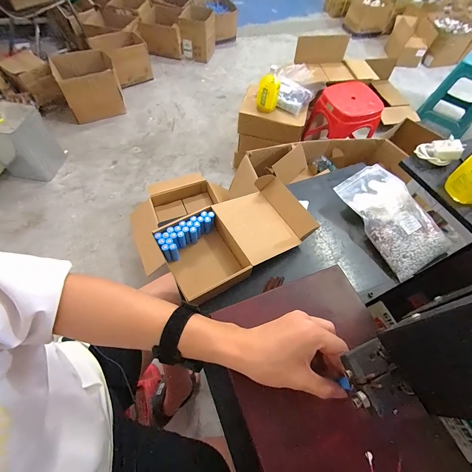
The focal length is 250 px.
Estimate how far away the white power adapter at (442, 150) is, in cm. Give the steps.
Edges: (417, 157), (463, 144)
Actual size ≈ 12.1 cm
Apparent size = √((463 - 417)² + (157 - 144)²) = 48 px
Depth = focal length · actual size / apparent size = 250 · 12.1 / 48 = 63.0 cm
